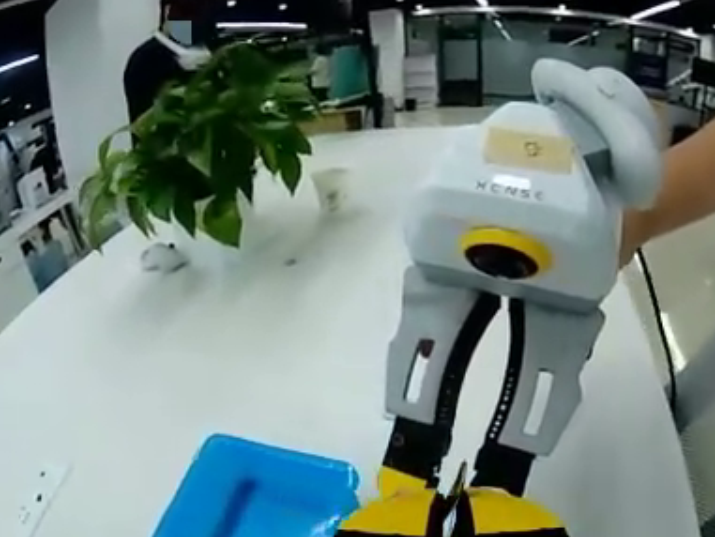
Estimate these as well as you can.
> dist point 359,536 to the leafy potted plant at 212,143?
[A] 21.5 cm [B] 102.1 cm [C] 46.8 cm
[C]
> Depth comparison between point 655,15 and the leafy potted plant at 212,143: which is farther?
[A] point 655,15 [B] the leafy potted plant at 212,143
[A]
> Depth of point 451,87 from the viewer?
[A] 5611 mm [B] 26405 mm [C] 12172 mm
[A]
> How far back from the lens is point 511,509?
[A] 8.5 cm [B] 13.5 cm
[A]
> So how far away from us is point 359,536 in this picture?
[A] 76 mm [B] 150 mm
[A]
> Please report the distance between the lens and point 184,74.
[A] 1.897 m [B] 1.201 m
[B]
